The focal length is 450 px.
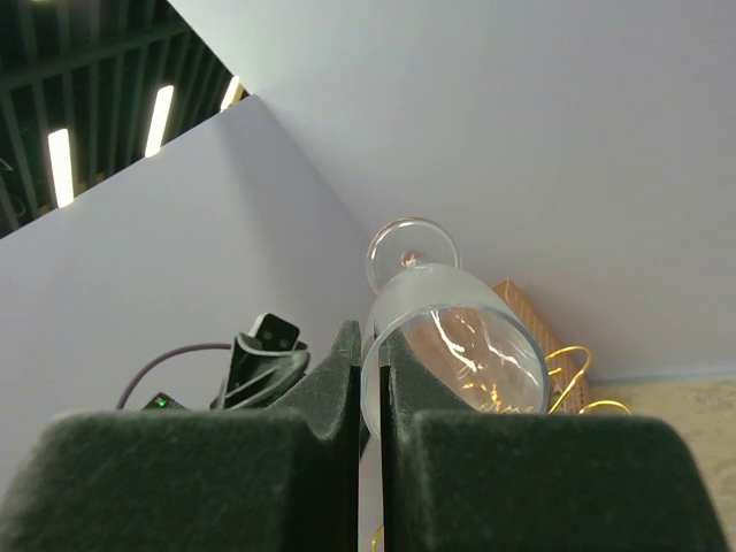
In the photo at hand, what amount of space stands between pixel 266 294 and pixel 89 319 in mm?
324

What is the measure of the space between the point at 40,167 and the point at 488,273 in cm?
330.8

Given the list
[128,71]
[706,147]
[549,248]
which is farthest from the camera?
[128,71]

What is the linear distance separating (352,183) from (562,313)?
52.6cm

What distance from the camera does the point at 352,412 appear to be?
0.078m

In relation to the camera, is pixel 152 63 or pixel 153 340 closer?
pixel 153 340

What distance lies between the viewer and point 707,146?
0.553 m

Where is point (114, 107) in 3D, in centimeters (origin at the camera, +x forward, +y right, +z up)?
(307.3, -180.0, 120.2)

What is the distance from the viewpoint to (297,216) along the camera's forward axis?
1.032 meters

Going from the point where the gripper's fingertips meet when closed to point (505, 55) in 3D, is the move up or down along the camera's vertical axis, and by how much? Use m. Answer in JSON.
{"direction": "up", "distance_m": 0.338}

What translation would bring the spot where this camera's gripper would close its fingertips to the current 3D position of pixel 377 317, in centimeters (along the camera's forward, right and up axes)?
(-0.2, 0.2, 0.4)

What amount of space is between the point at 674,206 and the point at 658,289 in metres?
0.150

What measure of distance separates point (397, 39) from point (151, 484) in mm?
811

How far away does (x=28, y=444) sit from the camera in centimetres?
72.4

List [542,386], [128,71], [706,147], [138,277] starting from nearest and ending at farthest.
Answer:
[542,386] < [706,147] < [138,277] < [128,71]

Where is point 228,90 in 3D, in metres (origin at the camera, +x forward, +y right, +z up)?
(3.784, -1.245, 1.619)

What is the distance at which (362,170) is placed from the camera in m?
0.978

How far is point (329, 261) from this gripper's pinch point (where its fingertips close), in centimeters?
89.8

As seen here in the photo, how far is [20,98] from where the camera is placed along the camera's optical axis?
2.440 m

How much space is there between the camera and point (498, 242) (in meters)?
0.858

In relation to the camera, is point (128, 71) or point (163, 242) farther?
point (128, 71)

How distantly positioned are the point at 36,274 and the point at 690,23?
1.032 m

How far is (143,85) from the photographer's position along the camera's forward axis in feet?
10.197

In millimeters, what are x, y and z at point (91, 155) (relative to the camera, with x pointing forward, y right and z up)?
(3313, -2111, 937)

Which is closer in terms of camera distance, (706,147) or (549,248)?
(706,147)

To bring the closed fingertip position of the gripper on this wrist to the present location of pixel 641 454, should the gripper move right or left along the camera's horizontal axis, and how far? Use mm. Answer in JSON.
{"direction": "right", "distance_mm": 21}

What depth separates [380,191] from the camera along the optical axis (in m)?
0.982
